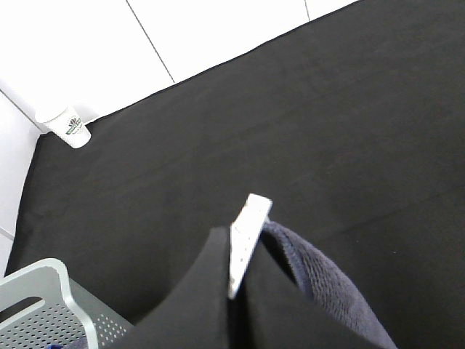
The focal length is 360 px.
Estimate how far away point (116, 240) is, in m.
0.666
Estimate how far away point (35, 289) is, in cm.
43.7
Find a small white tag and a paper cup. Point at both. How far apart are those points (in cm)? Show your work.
Small white tag: at (245, 229), depth ≈ 10.4 cm
Paper cup: at (67, 125), depth ≈ 87.9 cm
Difference across the image ≈ 41.5 cm
Depth difference = 87.9 - 10.4 = 77.5 cm
Straight-line distance = √(difference across the image² + depth difference²) = √(41.5² + 77.5²) = 87.9 cm
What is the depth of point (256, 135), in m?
0.716
